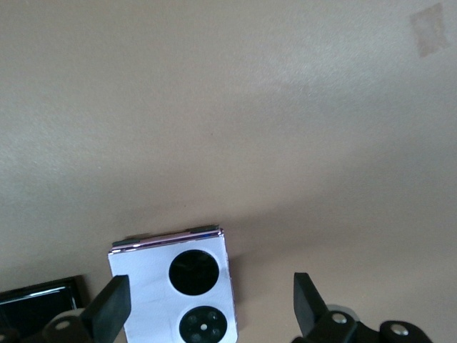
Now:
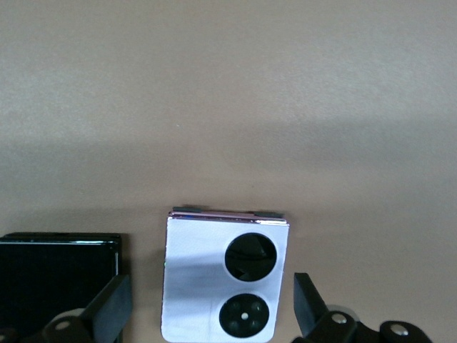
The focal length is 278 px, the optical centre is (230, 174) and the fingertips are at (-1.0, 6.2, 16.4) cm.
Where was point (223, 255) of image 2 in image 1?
[167, 277]
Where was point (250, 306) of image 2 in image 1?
[206, 317]
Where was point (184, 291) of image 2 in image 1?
[141, 317]
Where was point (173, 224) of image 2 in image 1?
[114, 259]
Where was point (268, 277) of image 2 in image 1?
[215, 287]
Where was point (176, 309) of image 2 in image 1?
[138, 334]
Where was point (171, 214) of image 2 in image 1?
[111, 250]
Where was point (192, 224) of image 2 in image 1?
[131, 255]
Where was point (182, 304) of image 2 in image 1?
[143, 329]
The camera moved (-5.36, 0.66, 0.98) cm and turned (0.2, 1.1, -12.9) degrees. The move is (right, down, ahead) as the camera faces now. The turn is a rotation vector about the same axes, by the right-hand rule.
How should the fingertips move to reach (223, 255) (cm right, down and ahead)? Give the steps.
Match in image 1: (167, 277)
Lens distortion: small
Without the rotation = (167, 277) rotated by (-0.2, -1.1, 12.9) degrees = (140, 261)
Parallax in x = 140 - 223 = -83 px
Pixels from centre = 140 - 230 = -90 px
Depth = (focal length × move right - pixels from centre × move ahead) / parallax = (278 × (-5.36) - (-90) × 0.98) / (-83) = (-1490.08 - (-88.2)) / (-83) = -1401.88 / (-83) = 16.9 cm
Right of the camera = (x - centre x) × depth / focal length = (223 - 230) × 16.9 / 278 = -0.4 cm
Down from the camera = (y - centre y) × depth / focal length = (255 - 174) × 16.9 / 278 = 4.9 cm
Offset = (right, down, depth) - fingertips = (-0.4, 4.9, 16.9) - (-1.0, 6.2, 16.4) = (0.6, -1.3, 0.5) cm
Is that point where the fingertips would close? maybe
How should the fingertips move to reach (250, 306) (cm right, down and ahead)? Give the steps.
Match in image 1: (206, 317)
Lens distortion: small
Without the rotation = (206, 317) rotated by (-0.2, -1.1, 12.9) degrees = (169, 309)
Parallax in x = 169 - 250 = -81 px
Pixels from centre = 169 - 230 = -61 px
Depth = (focal length × move right - pixels from centre × move ahead) / parallax = (278 × (-5.36) - (-61) × 0.98) / (-81) = (-1490.08 - (-59.78)) / (-81) = -1430.3 / (-81) = 17.7 cm
Right of the camera = (x - centre x) × depth / focal length = (250 - 230) × 17.7 / 278 = 1.3 cm
Down from the camera = (y - centre y) × depth / focal length = (306 - 174) × 17.7 / 278 = 8.4 cm
Offset = (right, down, depth) - fingertips = (1.3, 8.4, 17.7) - (-1.0, 6.2, 16.4) = (2.3, 2.2, 1.3) cm
Is that point where the fingertips would close? no
